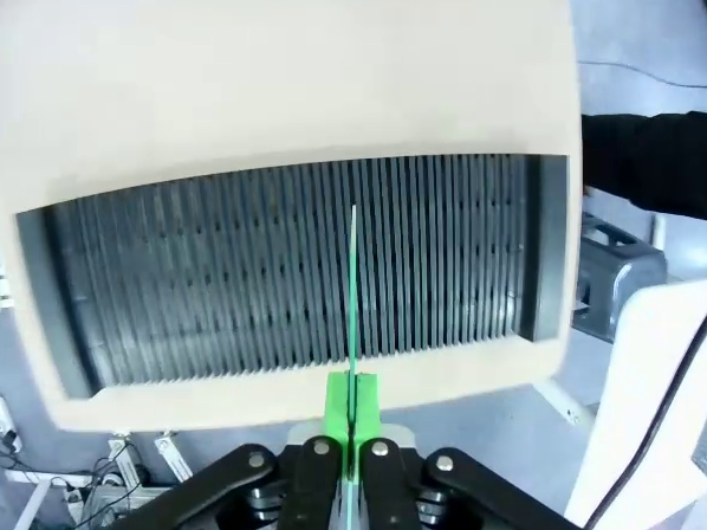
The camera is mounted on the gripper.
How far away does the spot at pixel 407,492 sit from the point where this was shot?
8.5 centimetres.
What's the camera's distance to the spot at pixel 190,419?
38.8 centimetres.
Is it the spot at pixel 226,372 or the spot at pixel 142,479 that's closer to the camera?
The spot at pixel 226,372.
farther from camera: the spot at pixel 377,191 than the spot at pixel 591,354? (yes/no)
No.
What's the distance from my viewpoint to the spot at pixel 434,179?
34.9 centimetres.
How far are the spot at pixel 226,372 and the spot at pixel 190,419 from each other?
8.1 centimetres.
